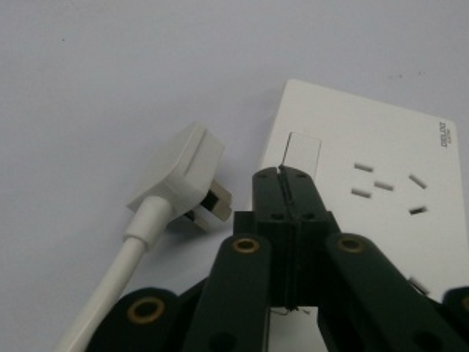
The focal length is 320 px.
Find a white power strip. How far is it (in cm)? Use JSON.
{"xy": [374, 150], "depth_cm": 13.9}
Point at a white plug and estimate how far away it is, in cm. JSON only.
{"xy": [178, 187], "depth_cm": 11.0}
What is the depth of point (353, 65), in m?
0.204
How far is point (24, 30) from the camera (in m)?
0.195
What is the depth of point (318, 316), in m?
0.079
